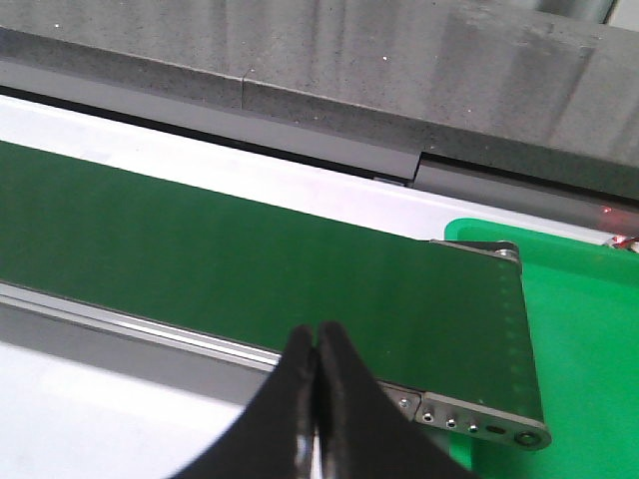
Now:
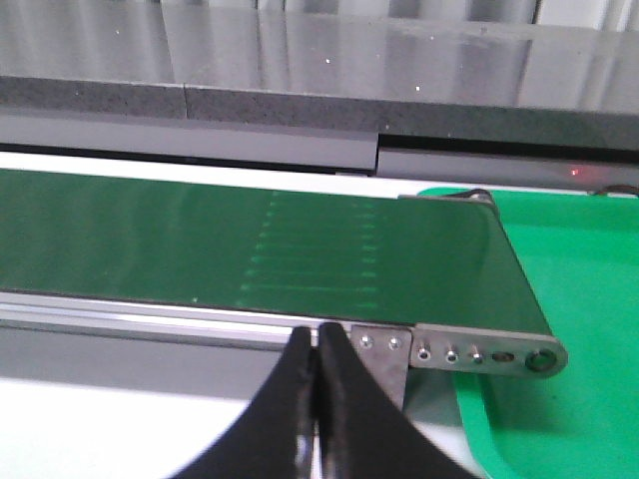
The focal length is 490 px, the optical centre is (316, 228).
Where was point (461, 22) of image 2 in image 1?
[530, 12]
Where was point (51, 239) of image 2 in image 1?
[118, 248]
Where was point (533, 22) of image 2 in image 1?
[605, 22]
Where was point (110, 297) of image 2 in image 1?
[167, 322]
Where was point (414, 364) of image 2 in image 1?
[418, 421]
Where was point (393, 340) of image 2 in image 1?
[404, 400]
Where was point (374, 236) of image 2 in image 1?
[402, 284]
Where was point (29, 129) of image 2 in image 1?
[91, 94]
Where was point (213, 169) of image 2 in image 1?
[258, 157]
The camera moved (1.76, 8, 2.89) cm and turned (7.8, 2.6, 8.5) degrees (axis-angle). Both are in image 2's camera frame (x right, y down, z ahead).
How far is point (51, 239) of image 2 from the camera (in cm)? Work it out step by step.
Match in image 1: (118, 248)
Lens distortion: small
With the camera's turn undone = (118, 248) rotated by (-7.8, -2.6, -8.5) degrees = (98, 349)
Disparity in y = 349 - 239 = 110 px
Pixels from centre = 349 - 228 = 121 px
Depth = (focal length * move down - pixels from centre * move ahead) / disparity = (490 * 8 - 121 * 2.89) / 110 = (3920 - 349.69) / 110 = 3570.31 / 110 = 32.5 cm
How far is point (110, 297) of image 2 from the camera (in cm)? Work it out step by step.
Match in image 1: (167, 322)
Lens distortion: small
With the camera's turn undone = (167, 322) rotated by (-7.8, -2.6, -8.5) degrees = (157, 419)
Disparity in y = 419 - 297 = 122 px
Pixels from centre = 419 - 228 = 191 px
Depth = (focal length * move down - pixels from centre * move ahead) / disparity = (490 * 8 - 191 * 2.89) / 122 = (3920 - 551.99) / 122 = 3368.01 / 122 = 27.6 cm
